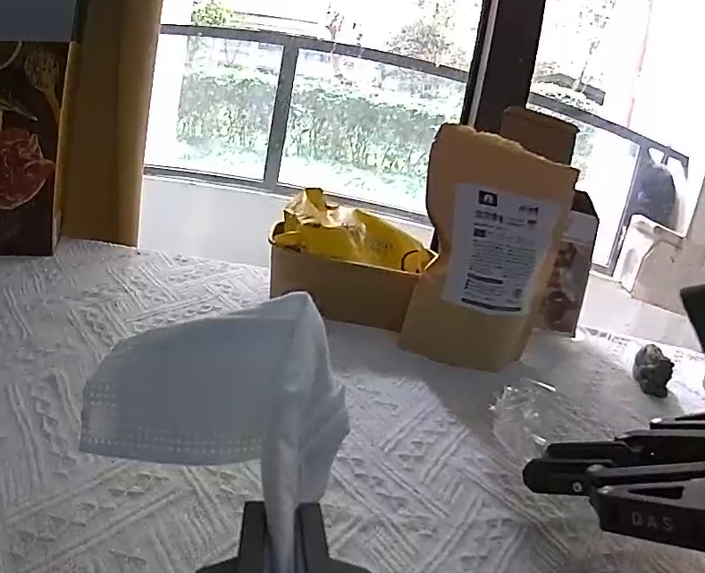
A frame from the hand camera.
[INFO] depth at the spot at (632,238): 86.0 inches.
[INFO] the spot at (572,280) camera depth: 20.6 inches.
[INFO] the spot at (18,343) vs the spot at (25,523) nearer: The spot at (25,523).
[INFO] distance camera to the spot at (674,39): 78.2 inches.
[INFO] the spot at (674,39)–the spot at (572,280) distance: 87.9 inches.
